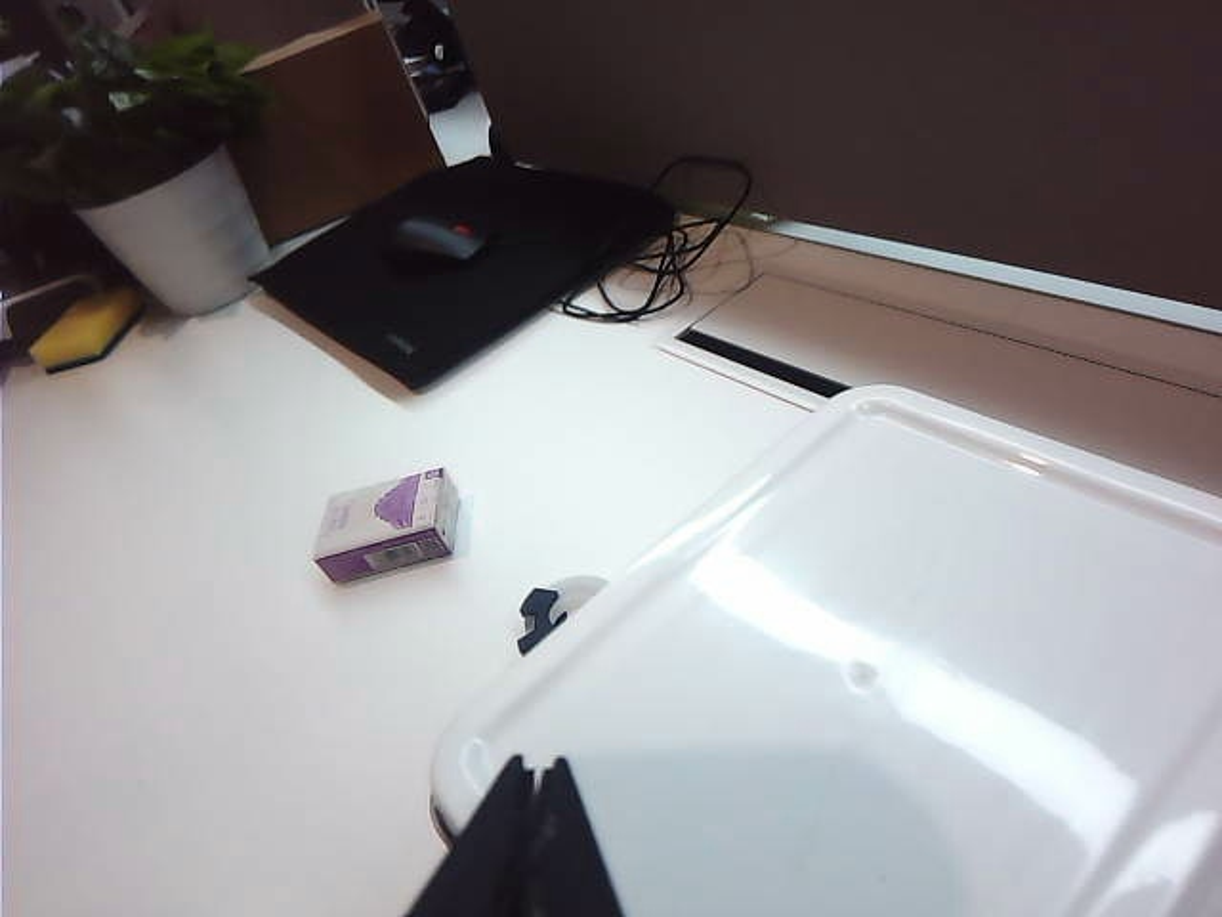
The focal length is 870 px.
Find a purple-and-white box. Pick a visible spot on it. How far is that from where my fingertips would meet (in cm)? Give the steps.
Where the fingertips would meet: pixel (540, 794), depth ≈ 9.6 cm
Purple-and-white box: pixel (396, 524), depth ≈ 49.6 cm
Ahead = object depth - fingertip depth = 49.6 - 9.6 = 40.0 cm
Right of the fingertips ≈ -12.0 cm
Down from the fingertips ≈ 0.2 cm
Straight-line distance = √(ahead² + right² + down²) = √(40.0² + (-12.0)² + 0.2²) = 41.8 cm
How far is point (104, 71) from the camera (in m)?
0.795
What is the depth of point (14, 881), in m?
0.411
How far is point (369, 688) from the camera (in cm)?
44.3
